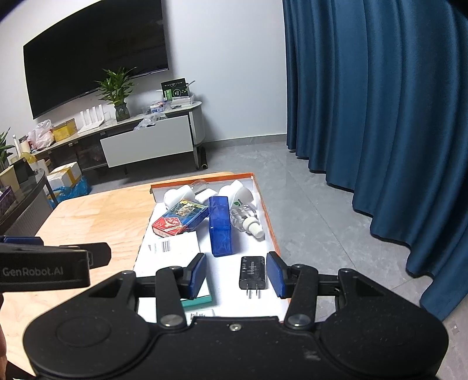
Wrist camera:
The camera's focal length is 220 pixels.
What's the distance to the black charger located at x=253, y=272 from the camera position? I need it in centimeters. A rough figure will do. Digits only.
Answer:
31
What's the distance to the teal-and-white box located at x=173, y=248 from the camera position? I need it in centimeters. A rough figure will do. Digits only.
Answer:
31
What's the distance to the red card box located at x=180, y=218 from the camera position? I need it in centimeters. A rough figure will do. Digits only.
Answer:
37
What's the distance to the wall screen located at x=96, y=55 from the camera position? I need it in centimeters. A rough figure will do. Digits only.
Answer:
116
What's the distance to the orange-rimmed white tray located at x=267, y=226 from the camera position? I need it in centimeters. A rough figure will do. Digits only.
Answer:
36
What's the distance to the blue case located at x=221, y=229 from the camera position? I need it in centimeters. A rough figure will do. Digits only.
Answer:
33
